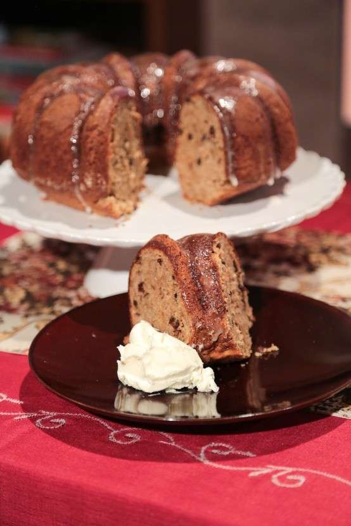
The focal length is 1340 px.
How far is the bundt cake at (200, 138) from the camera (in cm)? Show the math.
Edges: (8, 151), (292, 113)
True span: about 22.3 cm
Apparent span = sqrt((292 - 8)^2 + (151 - 113)^2) = 287 px
Distance from the camera = focal length * true span / apparent span = 1340 * 22.3 / 287 = 104.1 cm
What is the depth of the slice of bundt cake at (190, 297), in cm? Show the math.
Edges: (205, 234), (205, 363)
True span: about 8.1 cm
Apparent span = 363 - 234 = 129 px
Distance from the camera = focal length * true span / apparent span = 1340 * 8.1 / 129 = 84.1 cm
